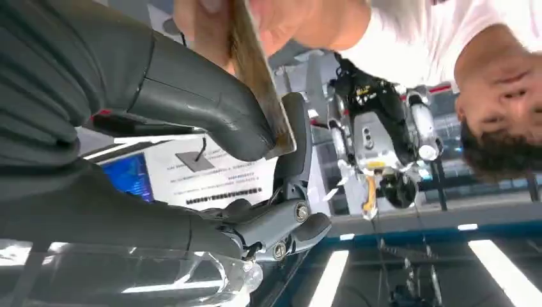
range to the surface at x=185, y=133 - 0.991m
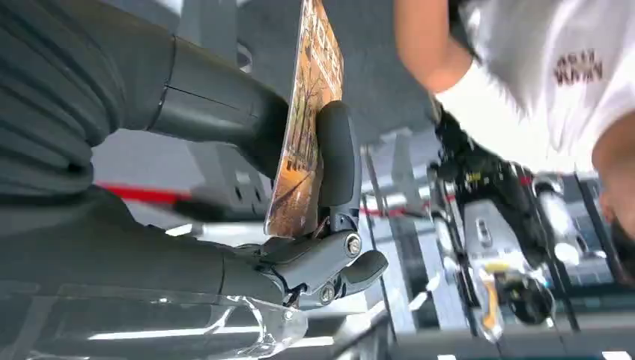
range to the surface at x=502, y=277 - 1.318m
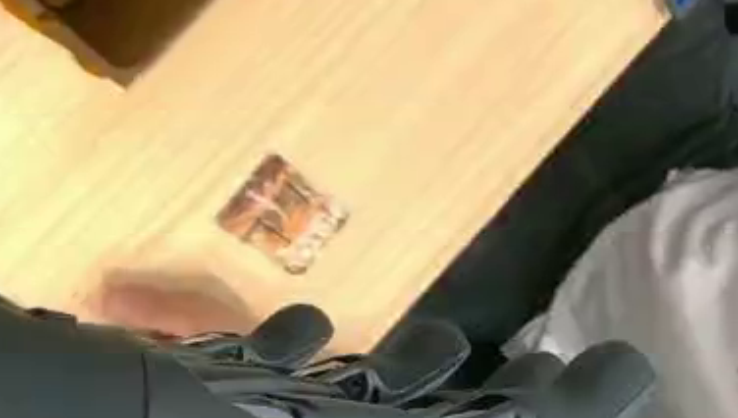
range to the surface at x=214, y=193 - 0.493m
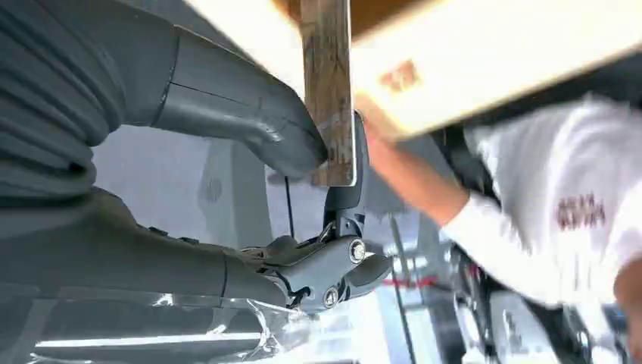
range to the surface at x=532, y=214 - 0.755m
